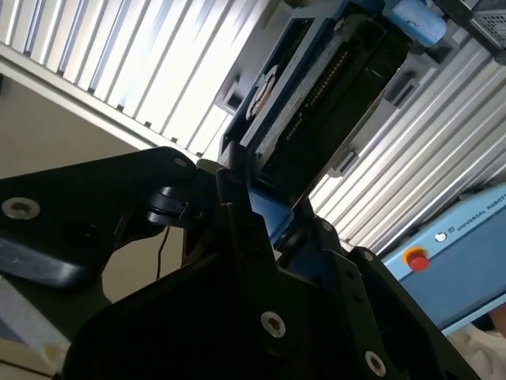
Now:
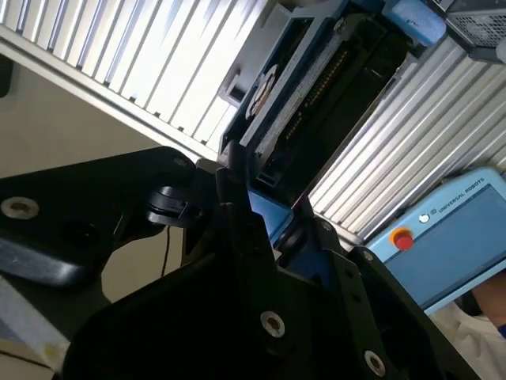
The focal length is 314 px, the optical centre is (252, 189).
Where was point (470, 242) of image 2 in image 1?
[489, 263]
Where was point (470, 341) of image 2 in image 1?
[481, 357]
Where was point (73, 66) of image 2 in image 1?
[54, 72]
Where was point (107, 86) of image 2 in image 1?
[91, 94]
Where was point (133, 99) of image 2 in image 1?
[121, 108]
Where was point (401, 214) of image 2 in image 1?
[414, 233]
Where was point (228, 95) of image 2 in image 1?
[225, 104]
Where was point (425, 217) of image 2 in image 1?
[442, 235]
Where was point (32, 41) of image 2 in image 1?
[7, 44]
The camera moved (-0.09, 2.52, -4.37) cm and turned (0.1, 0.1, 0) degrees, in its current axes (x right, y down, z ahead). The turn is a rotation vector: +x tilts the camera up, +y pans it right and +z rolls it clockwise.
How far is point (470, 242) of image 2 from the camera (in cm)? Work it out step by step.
In image 1: (489, 263)
Lens distortion: small
Corrected for the turn = (489, 263) rotated by (-0.1, -0.1, 0) degrees = (488, 263)
Shift in y = 263 - 242 = 21 px
Pixels from centre = 263 - 189 = 74 px
Depth = (focal length × move down - pixels from centre × move ahead) / shift = (314 × 2.52 - 74 × (-4.37)) / 21 = (791.28 - (-323.38)) / 21 = 1114.66 / 21 = 53.1 cm
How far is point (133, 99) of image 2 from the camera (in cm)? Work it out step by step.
In image 1: (121, 108)
Lens distortion: small
Corrected for the turn = (121, 108) rotated by (-0.1, -0.1, 0) degrees = (120, 109)
Shift in x = 120 - 133 = -13 px
Pixels from centre = 120 - 252 = -132 px
Depth = (focal length × move right - pixels from centre × move ahead) / shift = (314 × (-0.09) - (-132) × (-4.37)) / (-13) = (-28.26 - 576.84) / (-13) = -605.1 / (-13) = 46.5 cm
